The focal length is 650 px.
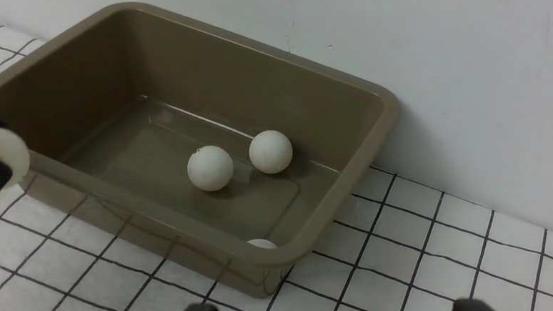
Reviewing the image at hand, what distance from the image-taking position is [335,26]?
54.7cm

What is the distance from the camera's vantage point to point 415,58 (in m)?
0.528

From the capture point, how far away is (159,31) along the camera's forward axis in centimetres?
62.5

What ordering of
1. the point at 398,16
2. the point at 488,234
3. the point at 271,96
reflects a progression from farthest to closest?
the point at 271,96 > the point at 488,234 > the point at 398,16

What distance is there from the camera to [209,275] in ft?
1.655

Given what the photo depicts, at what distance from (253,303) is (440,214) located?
193mm

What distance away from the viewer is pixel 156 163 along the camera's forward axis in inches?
23.69

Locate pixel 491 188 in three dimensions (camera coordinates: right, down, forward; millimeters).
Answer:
(193, 29, 569)

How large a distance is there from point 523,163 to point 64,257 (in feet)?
1.252

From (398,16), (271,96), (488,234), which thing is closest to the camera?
(398,16)

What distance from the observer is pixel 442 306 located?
49.9 cm

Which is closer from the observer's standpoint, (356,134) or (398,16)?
(398,16)

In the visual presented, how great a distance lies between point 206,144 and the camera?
626mm

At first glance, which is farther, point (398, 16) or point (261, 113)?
point (261, 113)

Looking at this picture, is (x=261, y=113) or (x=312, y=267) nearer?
(x=312, y=267)

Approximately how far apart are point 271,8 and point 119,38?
16.0 centimetres

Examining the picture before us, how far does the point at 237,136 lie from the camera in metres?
0.638

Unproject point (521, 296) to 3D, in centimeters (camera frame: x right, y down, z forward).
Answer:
(19.7, 11.4, 51.0)

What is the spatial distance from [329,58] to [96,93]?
8.82 inches

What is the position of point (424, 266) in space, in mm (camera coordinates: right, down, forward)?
(123, 92, 528)

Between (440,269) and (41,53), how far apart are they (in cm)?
38.3

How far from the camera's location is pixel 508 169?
54.8cm

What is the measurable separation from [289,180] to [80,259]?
192 mm
